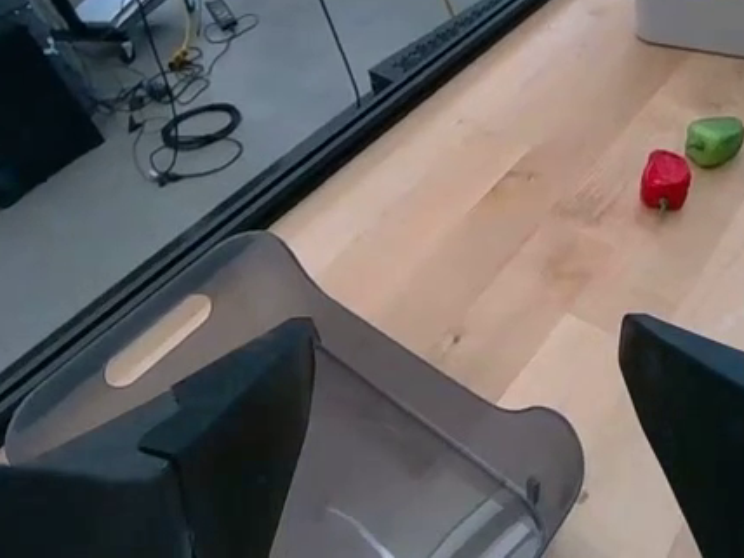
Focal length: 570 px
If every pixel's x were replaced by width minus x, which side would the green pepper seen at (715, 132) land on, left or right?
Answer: left
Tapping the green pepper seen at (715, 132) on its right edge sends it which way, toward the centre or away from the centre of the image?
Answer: toward the centre
